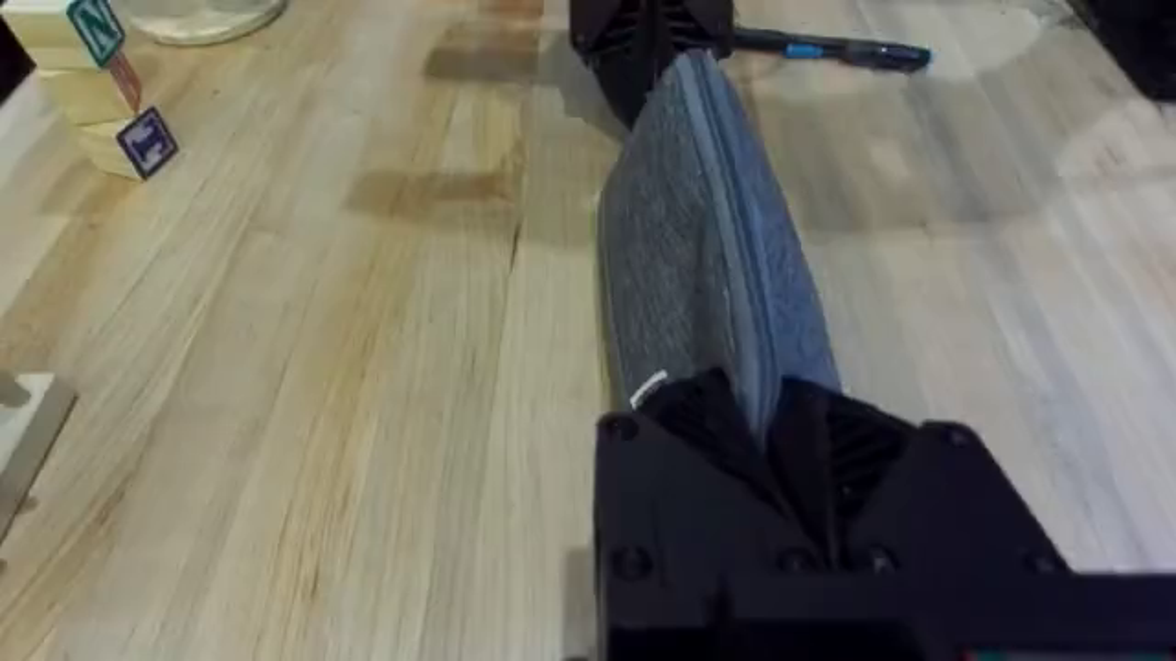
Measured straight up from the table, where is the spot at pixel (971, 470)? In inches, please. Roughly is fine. approximately 6 inches
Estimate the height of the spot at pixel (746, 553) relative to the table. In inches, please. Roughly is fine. approximately 6 inches
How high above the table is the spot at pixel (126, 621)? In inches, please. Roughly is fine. approximately 0 inches
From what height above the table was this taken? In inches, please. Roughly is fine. approximately 10 inches
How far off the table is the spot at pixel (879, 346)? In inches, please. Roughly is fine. approximately 0 inches
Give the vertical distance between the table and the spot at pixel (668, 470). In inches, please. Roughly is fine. approximately 6 inches
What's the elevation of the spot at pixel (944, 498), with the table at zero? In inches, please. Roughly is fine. approximately 6 inches
